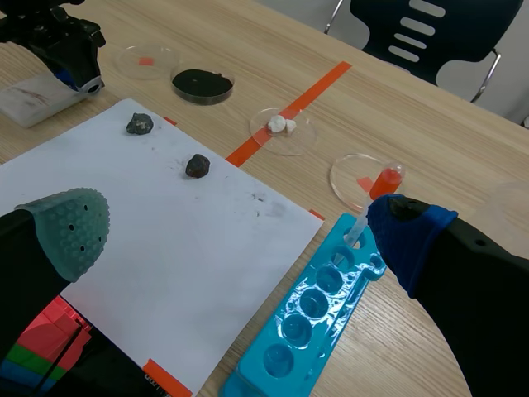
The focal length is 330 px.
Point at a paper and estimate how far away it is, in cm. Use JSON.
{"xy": [199, 250], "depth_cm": 29.8}
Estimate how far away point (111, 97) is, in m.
0.406
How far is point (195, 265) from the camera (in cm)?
28.9
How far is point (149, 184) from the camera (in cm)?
33.5
